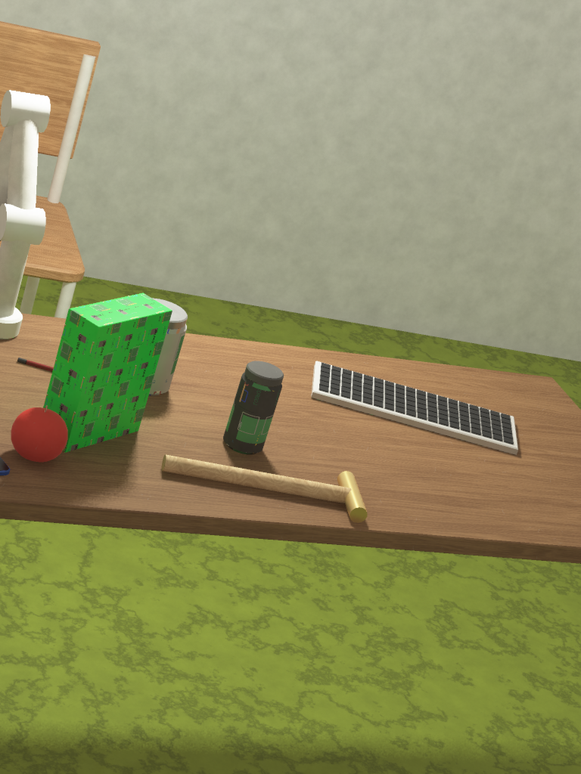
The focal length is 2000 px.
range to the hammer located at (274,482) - 3.0m
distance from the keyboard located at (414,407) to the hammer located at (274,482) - 0.5m
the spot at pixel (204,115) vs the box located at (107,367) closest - the box located at (107,367)
